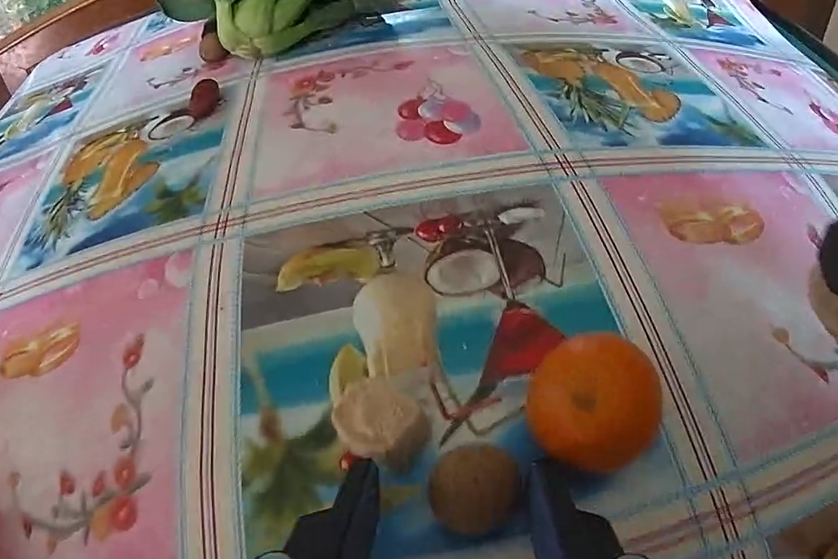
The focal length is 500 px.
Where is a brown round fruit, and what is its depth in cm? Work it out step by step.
Position in the image: (473, 489)
Opposite edges: (430, 504), (520, 474)
Size in the image = √((520 - 430)² + (504 - 474)²) = 95 px
True size ≈ 2.3 cm
Distance from the camera = focal length · true size / size in the image = 500 · 2.3 / 95 = 12.1 cm
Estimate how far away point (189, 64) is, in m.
0.284
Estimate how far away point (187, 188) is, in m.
0.200
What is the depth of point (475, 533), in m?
0.123
